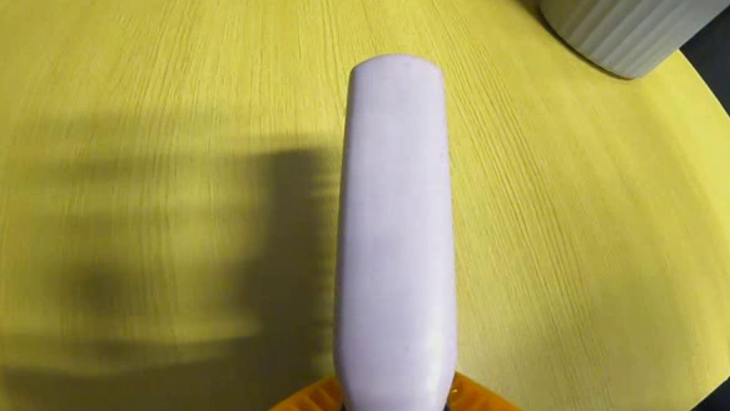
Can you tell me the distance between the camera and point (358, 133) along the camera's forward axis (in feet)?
0.388

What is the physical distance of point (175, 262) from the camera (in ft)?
0.566

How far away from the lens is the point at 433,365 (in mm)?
92

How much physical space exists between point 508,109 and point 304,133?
5.73 inches

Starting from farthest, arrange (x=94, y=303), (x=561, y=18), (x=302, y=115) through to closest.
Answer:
(x=561, y=18) > (x=302, y=115) > (x=94, y=303)

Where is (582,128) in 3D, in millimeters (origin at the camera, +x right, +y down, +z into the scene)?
(167, -67, 270)

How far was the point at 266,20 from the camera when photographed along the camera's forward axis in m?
0.251

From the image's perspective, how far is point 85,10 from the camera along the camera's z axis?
0.226 meters

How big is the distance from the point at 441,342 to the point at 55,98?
0.265m

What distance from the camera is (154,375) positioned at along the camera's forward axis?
14.8 centimetres

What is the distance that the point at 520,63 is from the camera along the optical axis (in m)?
0.290

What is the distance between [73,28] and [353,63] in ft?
0.741

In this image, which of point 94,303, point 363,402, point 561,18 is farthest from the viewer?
point 561,18

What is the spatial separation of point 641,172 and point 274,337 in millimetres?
294

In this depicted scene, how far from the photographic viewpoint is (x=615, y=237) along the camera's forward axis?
0.753 feet

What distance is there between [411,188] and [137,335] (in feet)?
0.478

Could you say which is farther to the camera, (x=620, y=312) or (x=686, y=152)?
(x=686, y=152)

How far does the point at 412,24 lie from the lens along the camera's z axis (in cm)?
28.1

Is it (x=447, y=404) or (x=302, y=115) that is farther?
(x=302, y=115)

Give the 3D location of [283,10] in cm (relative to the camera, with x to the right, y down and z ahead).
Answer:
(-6.2, -16.2, 25.9)

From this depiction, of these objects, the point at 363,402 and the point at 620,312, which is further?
the point at 620,312

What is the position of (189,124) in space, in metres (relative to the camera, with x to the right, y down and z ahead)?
(-0.098, -0.050, 0.204)

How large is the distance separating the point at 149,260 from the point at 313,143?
0.110m
